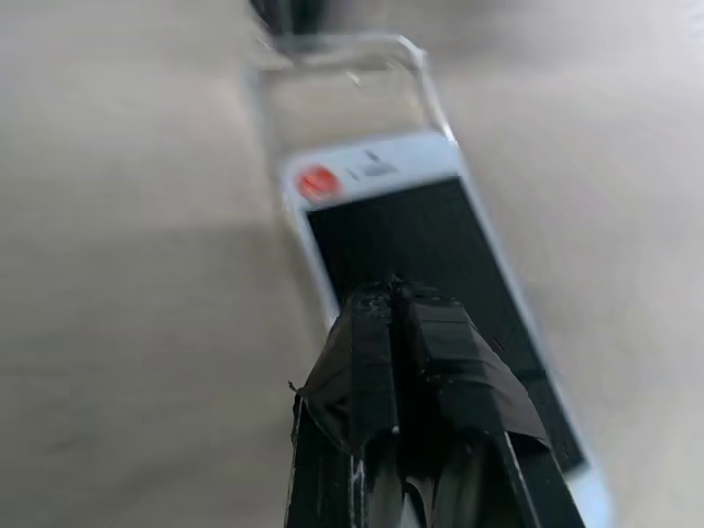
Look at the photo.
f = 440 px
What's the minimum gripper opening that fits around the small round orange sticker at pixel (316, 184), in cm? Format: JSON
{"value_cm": 1.2}
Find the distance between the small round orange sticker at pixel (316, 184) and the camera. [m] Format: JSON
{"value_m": 0.121}
